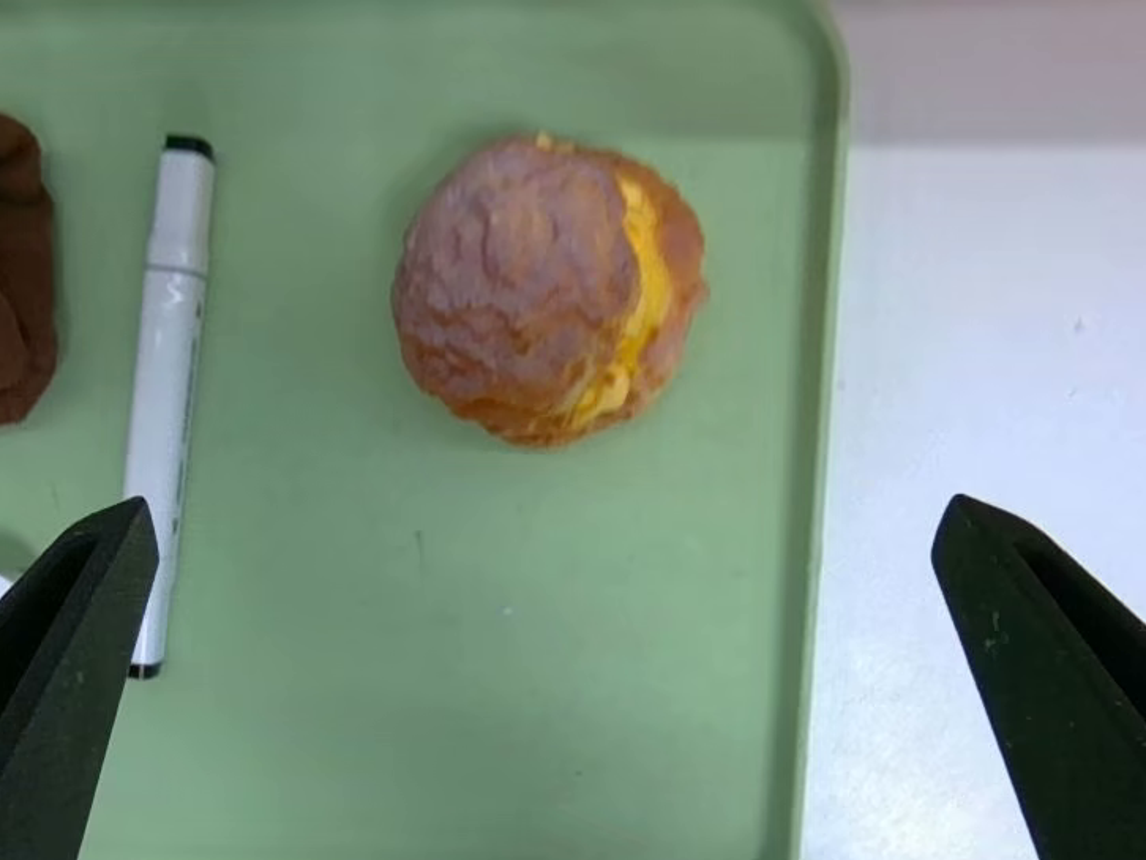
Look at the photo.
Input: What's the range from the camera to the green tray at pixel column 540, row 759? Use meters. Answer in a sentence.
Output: The green tray at pixel column 540, row 759 has a depth from the camera of 0.293 m.
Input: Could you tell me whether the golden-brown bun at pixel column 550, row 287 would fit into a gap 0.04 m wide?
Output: nope
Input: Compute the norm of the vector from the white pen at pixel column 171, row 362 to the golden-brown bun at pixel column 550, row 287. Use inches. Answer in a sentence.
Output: The golden-brown bun at pixel column 550, row 287 lies at a distance from the white pen at pixel column 171, row 362 of about 4.5 in.
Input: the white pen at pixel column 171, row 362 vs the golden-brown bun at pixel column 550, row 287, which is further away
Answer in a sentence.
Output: Out of the white pen at pixel column 171, row 362 and the golden-brown bun at pixel column 550, row 287, the one further from the camera is the white pen.
